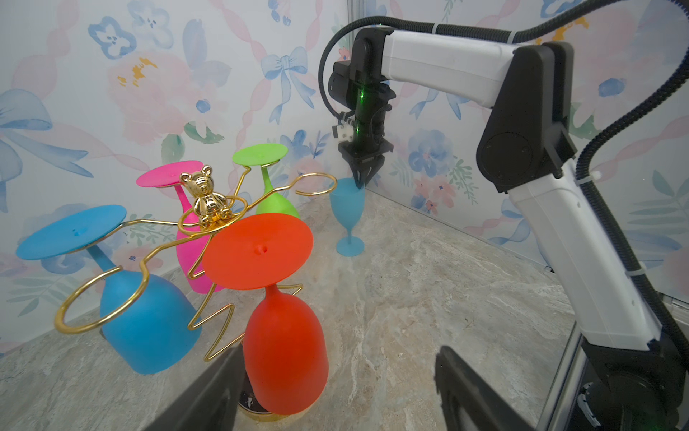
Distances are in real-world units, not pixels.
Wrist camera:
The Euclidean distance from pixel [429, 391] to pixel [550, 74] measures 39.6cm.
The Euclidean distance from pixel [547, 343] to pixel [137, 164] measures 86.3cm.
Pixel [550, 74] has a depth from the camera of 19.4cm.
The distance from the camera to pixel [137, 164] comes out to 52.9cm.
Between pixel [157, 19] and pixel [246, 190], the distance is 38.1cm.
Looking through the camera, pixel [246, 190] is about 70.8cm away.
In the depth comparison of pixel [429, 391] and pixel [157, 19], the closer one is pixel [429, 391].
